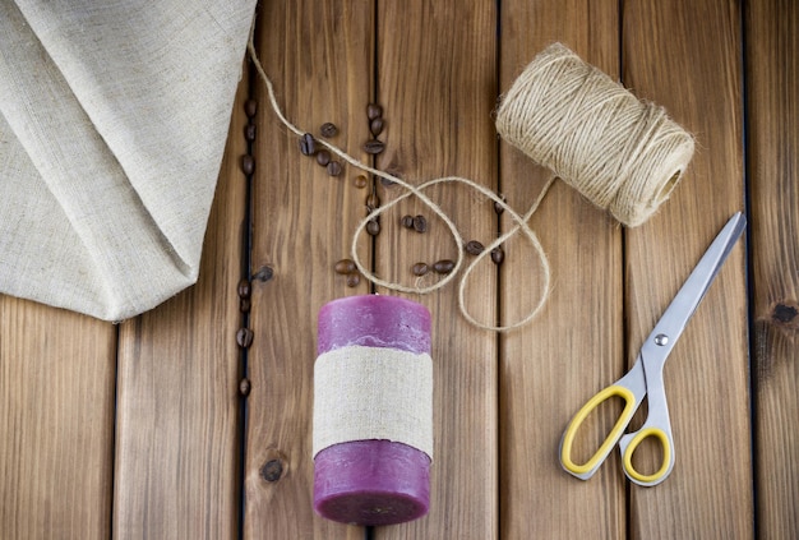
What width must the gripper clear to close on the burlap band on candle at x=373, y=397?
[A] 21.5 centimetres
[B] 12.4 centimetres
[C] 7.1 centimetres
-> C
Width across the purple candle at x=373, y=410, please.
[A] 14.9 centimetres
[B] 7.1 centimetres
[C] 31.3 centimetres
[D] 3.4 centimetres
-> B
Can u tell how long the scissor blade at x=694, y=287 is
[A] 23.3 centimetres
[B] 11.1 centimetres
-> B
